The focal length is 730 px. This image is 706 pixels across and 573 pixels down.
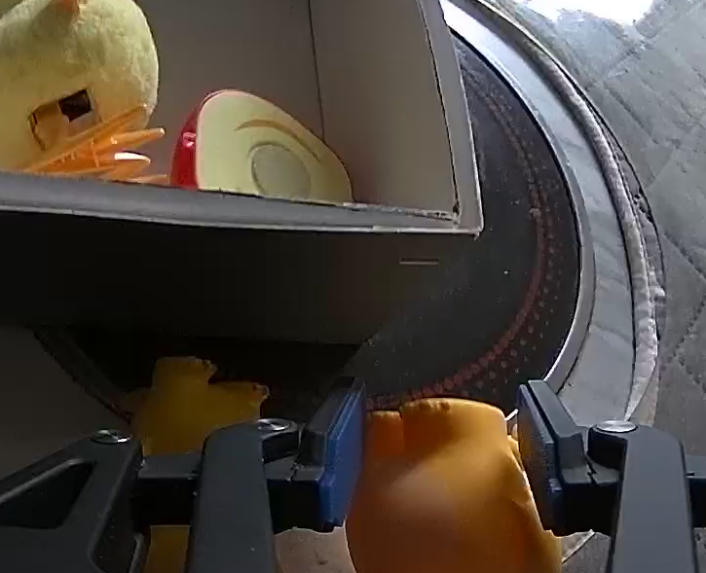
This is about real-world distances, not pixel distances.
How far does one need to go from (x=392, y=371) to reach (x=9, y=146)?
13.1cm

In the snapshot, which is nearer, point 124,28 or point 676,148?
point 124,28

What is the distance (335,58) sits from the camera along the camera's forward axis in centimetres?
25.6

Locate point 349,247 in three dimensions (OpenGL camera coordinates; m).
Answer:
(-0.001, 0.008, -0.158)

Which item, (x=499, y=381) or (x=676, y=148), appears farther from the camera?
(x=676, y=148)

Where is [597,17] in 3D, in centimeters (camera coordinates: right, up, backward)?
(14.2, 15.8, -38.7)

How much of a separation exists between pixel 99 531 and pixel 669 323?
10.43 inches

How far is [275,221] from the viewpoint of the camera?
0.144 meters

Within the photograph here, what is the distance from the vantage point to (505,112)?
0.309m

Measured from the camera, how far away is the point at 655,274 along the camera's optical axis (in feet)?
0.975

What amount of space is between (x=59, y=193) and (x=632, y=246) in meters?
0.247

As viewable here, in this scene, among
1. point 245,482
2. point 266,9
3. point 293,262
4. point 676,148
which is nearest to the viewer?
point 245,482

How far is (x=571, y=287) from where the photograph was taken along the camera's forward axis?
0.276 m

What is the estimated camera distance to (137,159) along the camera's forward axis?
0.172 metres

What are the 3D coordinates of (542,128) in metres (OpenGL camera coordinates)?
(0.086, 0.071, -0.316)

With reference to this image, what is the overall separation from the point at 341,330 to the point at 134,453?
0.391ft

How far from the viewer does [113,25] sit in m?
0.170

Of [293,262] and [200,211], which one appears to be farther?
[293,262]

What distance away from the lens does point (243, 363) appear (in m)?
0.206

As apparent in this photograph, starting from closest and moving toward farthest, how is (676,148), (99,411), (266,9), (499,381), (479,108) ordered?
(99,411) → (499,381) → (266,9) → (479,108) → (676,148)

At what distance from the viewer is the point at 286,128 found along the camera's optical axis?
0.682 ft

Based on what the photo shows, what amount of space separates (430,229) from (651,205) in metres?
0.202

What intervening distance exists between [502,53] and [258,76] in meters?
0.135
